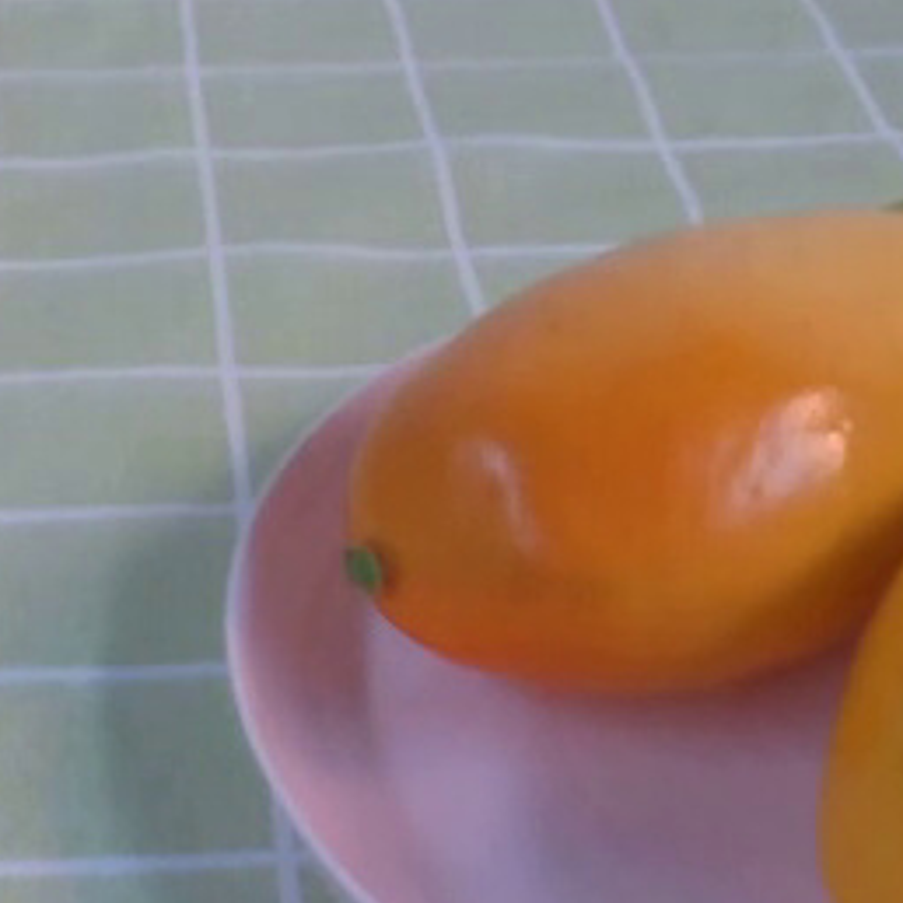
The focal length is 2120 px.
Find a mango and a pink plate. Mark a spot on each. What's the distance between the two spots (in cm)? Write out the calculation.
Mango: at (656, 481), depth ≈ 27.5 cm
Pink plate: at (586, 876), depth ≈ 29.1 cm
Offset across the image ≈ 5.3 cm
Depth offset = 29.1 - 27.5 = 1.6 cm
Straight-line distance = sqrt(offset across the image^2 + depth offset^2) = sqrt(5.3^2 + 1.6^2) = 5.5 cm
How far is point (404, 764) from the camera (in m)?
0.307
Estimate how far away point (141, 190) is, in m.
0.435
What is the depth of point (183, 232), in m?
0.424
